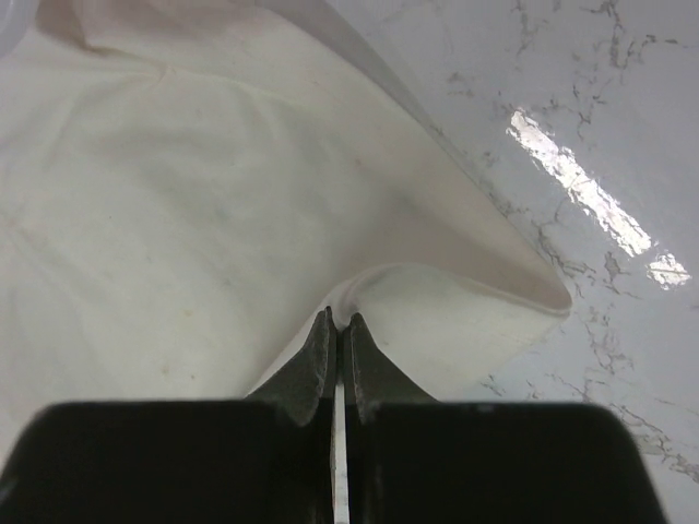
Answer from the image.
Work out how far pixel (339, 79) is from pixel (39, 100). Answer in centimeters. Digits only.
15.9
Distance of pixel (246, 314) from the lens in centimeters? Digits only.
23.6
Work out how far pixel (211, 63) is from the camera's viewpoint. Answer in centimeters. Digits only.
18.5
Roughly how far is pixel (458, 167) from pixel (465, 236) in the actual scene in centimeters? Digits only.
3.1
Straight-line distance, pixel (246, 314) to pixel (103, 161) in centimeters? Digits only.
11.1
